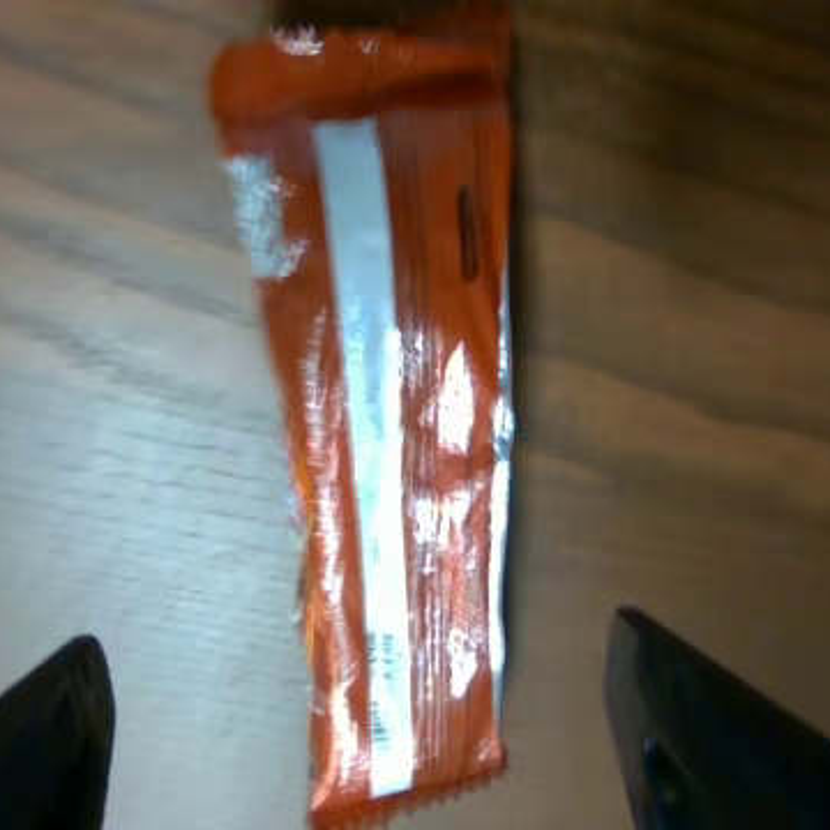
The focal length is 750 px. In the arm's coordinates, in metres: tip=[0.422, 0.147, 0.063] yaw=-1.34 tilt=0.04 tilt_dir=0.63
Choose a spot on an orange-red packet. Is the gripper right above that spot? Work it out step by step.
Orange-red packet: pixel (360, 114)
Spot straight below the gripper: (343, 443)
Offset right in the picture ≈ 0.002 m
Offset up in the picture ≈ 0.066 m
Picture right, in the arm's axes = (cos(yaw), sin(yaw)) = (cos(-1.34), sin(-1.34)) = (0.229, -0.973)
Picture up, in the arm's axes = (-sin(yaw), cos(yaw)) = (0.973, 0.229)
Move = offset right × picture right + offset up × picture up = 0.002 × (0.229, -0.973) + 0.066 × (0.973, 0.229) = (0.065, 0.013) m
Target = tip + move = (0.422, 0.147) + (0.065, 0.013) = (0.487, 0.160) m
Distance to move = √(0.065² + 0.013²) = 0.066 m
Lined up (within 0.02 m)? 0.066 ≥ 0.02, so no
